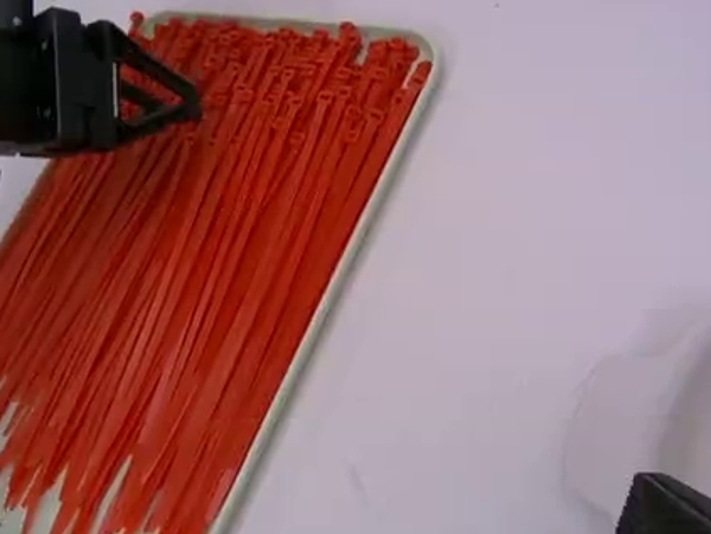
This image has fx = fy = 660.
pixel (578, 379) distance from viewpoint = 301mm.
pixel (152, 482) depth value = 339mm.
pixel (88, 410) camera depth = 370mm.
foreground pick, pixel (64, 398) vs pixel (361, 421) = Pixel (361, 421).
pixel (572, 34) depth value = 383mm.
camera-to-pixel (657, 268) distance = 311mm.
